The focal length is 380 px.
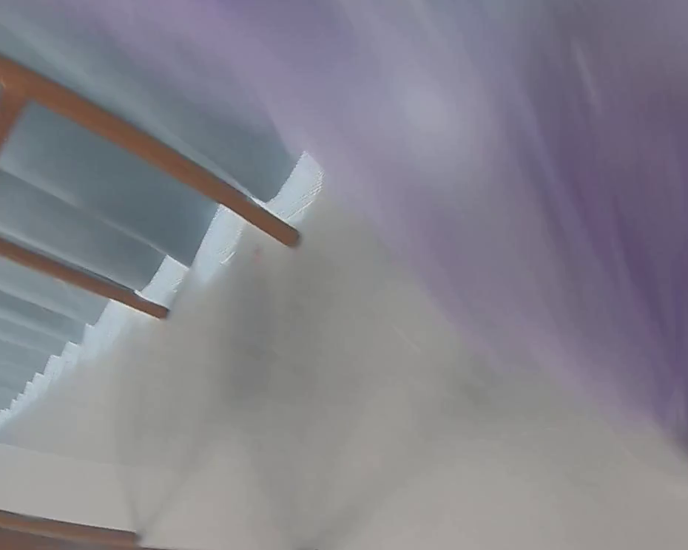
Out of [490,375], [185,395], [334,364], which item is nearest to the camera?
[490,375]

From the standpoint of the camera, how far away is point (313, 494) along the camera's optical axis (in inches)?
14.05

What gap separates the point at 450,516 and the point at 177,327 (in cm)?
57.3

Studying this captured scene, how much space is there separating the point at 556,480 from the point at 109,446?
81.3 cm

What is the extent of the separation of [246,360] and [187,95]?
0.354 meters

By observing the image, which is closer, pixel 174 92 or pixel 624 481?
pixel 624 481

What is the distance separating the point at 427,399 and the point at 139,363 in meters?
0.628

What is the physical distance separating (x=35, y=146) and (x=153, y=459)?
0.519m

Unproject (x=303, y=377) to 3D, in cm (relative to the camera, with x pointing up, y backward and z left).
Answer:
(-11.8, -43.7, 4.7)

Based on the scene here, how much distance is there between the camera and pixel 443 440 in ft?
1.018

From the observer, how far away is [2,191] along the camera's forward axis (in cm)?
48.6

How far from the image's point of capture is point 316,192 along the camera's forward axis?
580 mm

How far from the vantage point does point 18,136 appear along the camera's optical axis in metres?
0.406

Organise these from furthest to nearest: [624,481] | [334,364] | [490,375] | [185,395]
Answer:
1. [185,395]
2. [334,364]
3. [490,375]
4. [624,481]

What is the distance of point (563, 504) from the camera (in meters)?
0.234

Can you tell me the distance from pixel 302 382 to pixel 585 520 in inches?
12.61

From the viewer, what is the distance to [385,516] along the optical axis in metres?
0.304

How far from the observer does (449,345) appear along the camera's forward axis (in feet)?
1.150

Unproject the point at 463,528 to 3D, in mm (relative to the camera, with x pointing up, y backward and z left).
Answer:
(-201, -264, -104)

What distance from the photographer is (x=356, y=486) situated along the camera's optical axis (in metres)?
0.334

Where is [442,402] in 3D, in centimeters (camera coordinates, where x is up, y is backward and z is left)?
(-11.1, -32.8, -9.0)

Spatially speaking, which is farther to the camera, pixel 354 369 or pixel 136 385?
pixel 136 385

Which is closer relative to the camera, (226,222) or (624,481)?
(624,481)
